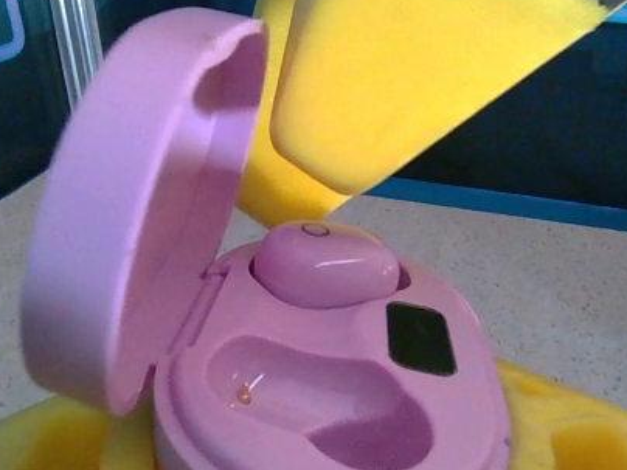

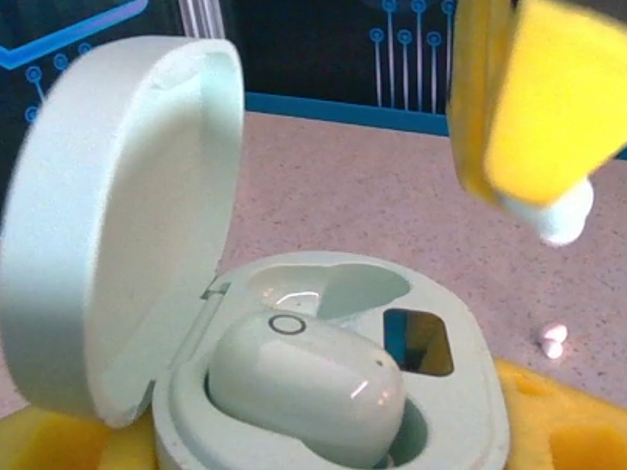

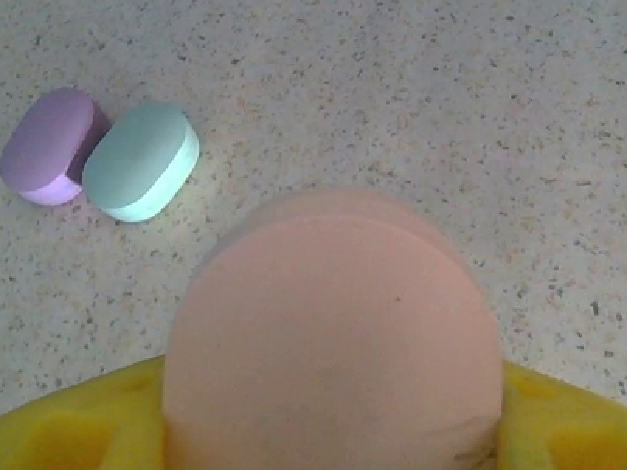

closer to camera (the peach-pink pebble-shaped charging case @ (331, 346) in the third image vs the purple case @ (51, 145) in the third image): peach-pink pebble-shaped charging case
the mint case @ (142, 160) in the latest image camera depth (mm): 277
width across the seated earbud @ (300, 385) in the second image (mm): 12
